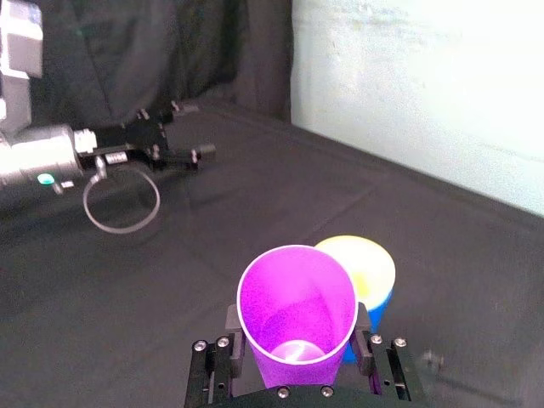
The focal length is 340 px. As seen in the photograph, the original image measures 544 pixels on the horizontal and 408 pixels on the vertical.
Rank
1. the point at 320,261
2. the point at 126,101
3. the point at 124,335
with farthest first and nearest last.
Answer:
the point at 126,101, the point at 124,335, the point at 320,261

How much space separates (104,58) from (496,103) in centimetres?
81.1

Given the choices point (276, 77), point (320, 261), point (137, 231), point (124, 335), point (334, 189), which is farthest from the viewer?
point (276, 77)

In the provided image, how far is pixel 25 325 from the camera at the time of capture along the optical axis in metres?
0.334

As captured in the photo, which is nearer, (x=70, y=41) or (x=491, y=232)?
(x=491, y=232)

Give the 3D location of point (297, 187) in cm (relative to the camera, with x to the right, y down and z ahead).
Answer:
(3.4, -3.3, 51.0)

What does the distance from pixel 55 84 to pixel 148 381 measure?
68.0 centimetres

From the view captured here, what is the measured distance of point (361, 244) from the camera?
26.6 centimetres

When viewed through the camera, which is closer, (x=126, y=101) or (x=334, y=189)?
(x=334, y=189)

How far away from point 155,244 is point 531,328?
16.05 inches

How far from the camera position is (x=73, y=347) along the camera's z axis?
1.021 feet

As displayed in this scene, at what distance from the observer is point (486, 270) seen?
0.357m

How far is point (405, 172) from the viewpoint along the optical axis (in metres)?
0.523

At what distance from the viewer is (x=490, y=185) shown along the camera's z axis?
709mm

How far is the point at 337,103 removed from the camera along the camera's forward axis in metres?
0.935

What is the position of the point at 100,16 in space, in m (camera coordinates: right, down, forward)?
(-0.361, -0.398, 0.684)

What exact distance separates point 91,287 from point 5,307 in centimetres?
8.6

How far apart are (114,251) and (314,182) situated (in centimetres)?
29.7

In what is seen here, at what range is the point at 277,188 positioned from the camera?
0.511 m

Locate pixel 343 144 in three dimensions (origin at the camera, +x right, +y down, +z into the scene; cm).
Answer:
(12.5, -11.9, 61.6)

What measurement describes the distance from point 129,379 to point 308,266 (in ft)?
0.687

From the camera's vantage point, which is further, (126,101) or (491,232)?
(126,101)

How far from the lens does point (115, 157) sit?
37.5 cm
